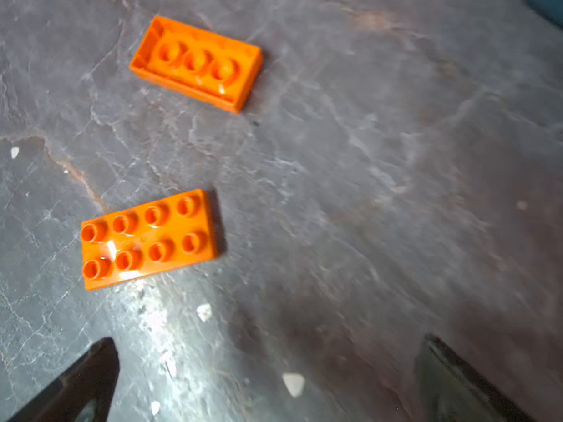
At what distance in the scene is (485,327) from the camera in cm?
13.5

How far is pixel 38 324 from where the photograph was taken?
0.152 meters

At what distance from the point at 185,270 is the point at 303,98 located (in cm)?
10.0

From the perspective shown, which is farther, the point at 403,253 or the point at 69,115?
the point at 69,115

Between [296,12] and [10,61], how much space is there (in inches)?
7.17

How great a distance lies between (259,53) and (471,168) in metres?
0.111

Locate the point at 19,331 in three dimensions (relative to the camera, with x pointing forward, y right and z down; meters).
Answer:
(0.152, -0.133, 0.056)

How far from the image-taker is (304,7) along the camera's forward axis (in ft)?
0.533

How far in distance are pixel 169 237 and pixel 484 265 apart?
13.8cm

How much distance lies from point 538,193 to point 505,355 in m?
0.065

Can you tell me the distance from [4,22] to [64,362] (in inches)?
8.03

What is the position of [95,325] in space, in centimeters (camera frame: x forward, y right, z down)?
(14.9, -9.1, 5.2)

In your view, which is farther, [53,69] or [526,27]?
[53,69]

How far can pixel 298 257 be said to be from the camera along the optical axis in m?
0.145

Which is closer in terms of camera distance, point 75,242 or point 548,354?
point 548,354

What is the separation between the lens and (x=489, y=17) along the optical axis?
0.498 feet

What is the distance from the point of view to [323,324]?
14.0 centimetres

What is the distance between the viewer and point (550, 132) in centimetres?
14.2

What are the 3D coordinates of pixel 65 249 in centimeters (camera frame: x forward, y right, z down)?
(15.6, -11.3, 1.9)

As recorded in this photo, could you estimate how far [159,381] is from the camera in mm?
143

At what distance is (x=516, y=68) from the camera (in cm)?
14.7
